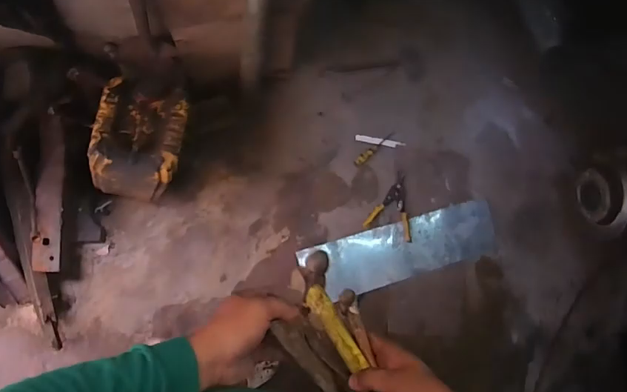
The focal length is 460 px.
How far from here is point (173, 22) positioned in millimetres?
1084

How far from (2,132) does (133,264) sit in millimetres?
605

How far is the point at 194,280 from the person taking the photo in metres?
1.39

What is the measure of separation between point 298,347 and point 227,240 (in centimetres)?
98.4

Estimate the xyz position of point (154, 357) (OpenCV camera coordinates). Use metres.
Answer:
(-0.143, 0.150, 0.383)

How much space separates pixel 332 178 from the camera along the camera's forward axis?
153.9 centimetres

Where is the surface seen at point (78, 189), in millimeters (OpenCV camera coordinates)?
(-722, -31, 1281)

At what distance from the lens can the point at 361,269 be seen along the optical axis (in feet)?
4.94

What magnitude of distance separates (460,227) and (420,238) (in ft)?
0.52

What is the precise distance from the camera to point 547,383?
1.58 metres

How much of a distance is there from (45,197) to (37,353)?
542 mm

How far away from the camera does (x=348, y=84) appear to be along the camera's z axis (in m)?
1.62

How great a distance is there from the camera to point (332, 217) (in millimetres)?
1512

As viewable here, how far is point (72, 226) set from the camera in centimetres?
129.1

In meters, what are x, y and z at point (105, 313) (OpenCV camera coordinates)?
(-0.662, 0.376, 1.321)

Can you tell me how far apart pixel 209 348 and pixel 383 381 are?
0.639ft

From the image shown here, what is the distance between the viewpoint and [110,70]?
1.31 m
